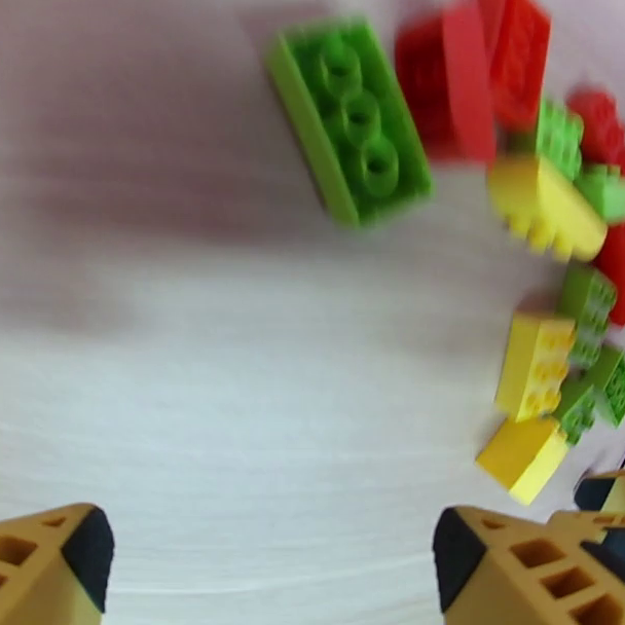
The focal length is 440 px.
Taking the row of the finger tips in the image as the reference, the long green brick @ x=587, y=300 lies above it.
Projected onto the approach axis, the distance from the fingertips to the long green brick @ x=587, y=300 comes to 3.9 in.
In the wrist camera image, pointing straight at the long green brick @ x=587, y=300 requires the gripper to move up.
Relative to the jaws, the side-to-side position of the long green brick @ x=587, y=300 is 6.3 in to the right.
